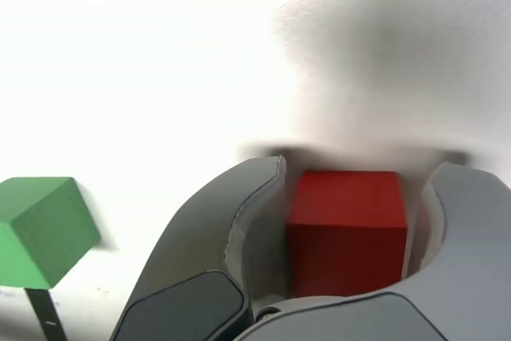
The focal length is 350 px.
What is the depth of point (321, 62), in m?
0.12
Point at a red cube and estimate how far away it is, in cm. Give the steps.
Location: (346, 233)
Edges: (286, 233), (406, 233)
Apparent size = 406 - 286 = 120 px
Actual size: about 3.9 cm
Depth = focal length * actual size / apparent size = 350 * 3.9 / 120 = 11.4 cm
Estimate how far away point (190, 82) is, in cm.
13.8
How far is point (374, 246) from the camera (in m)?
0.12
